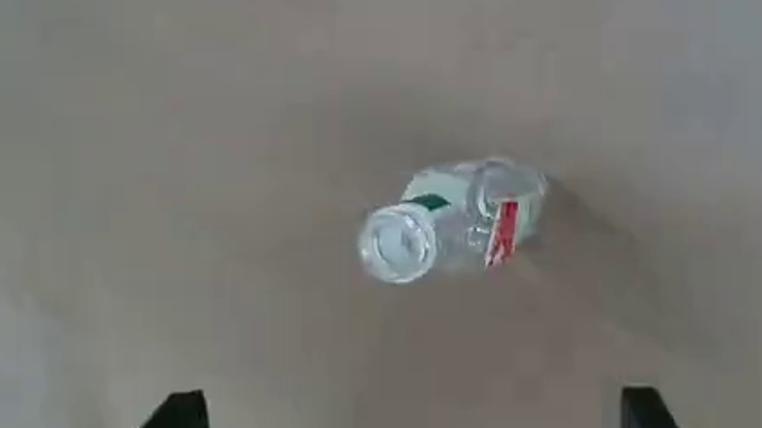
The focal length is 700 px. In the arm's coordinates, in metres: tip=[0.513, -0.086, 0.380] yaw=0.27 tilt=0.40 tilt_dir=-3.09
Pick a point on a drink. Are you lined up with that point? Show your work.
Drink: pixel (446, 224)
Where the gripper would land: (650, 205)
Offset right in the picture: about -0.091 m
Offset up in the picture: about 0.003 m
Picture right, in the arm's axes = (cos(yaw), sin(yaw)) = (cos(0.27), sin(0.27)) = (0.964, 0.267)
Picture up, in the arm's axes = (-sin(yaw), cos(yaw)) = (-0.267, 0.964)
Move = offset right * picture right + offset up * picture up = -0.091 * (0.964, 0.267) + 0.003 * (-0.267, 0.964) = (-0.089, -0.021) m
Target = tip + move = (0.513, -0.086) + (-0.089, -0.021) = (0.424, -0.107) m
Length of the move = sqrt((-0.089)^2 + (-0.021)^2) = 0.091 m
Lined up (within 0.02 m)? 0.091 >= 0.02, so no
